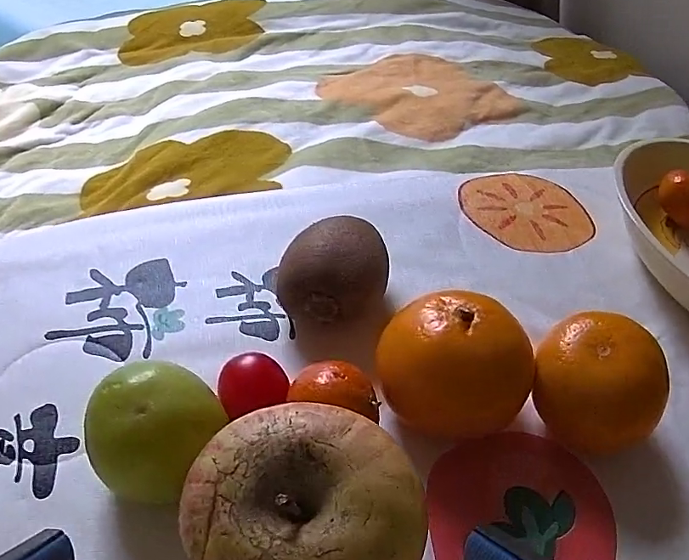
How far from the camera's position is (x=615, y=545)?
209mm

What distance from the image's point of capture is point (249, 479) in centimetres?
16.2

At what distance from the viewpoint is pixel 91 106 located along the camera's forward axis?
2.950 feet

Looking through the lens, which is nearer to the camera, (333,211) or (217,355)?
(217,355)

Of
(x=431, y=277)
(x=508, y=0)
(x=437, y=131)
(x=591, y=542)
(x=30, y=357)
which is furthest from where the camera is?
(x=508, y=0)

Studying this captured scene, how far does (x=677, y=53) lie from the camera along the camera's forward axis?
1.116 meters

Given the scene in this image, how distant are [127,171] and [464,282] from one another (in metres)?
0.549

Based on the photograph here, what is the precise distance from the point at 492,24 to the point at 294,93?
51.4cm

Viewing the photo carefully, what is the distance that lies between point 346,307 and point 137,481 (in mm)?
116

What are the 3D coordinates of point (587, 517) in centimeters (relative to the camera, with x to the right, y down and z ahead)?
(9.5, 8.6, 21.8)

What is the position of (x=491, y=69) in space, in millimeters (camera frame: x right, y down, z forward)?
(245, -352, 991)

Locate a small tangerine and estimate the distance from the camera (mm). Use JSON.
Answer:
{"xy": [686, 198], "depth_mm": 339}

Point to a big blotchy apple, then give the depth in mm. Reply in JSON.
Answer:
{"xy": [303, 521], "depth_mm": 161}

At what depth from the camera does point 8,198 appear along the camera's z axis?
2.339ft

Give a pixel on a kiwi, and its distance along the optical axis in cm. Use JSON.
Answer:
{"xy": [333, 268], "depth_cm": 27.3}

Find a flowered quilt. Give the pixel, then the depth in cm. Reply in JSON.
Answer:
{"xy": [110, 126], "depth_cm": 84.7}

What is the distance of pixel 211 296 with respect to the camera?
0.995 feet

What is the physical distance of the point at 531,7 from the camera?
4.844ft

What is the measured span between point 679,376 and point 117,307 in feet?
0.904

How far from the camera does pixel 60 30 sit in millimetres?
1103

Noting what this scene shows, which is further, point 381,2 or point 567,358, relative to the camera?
point 381,2
